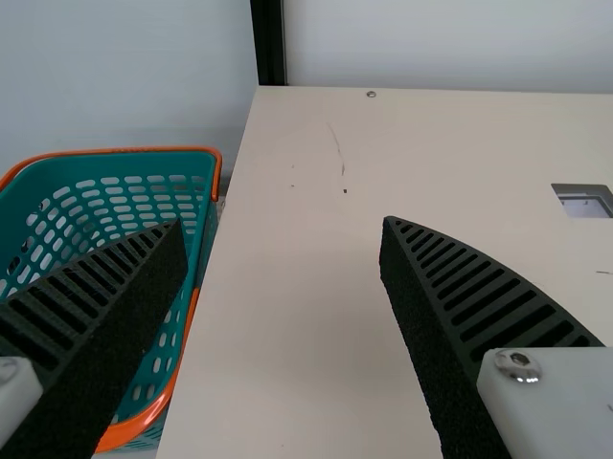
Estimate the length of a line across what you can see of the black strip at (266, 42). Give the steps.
Real span ~ 4.1 cm
Opposite edges: (255, 43), (283, 42)
Span in pixels = sqrt((283 - 255)**2 + (43 - 42)**2) = 28 px
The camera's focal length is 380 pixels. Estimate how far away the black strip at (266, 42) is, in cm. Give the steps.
Depth = focal length * real span / span in pixels = 380 * 4.1 / 28 = 55.6 cm
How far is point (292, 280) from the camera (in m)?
0.335
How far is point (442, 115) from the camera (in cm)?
50.8
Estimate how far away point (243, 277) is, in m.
0.338
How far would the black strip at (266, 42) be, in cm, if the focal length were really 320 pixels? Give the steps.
Depth = focal length * real span / span in pixels = 320 * 4.1 / 28 = 46.9 cm
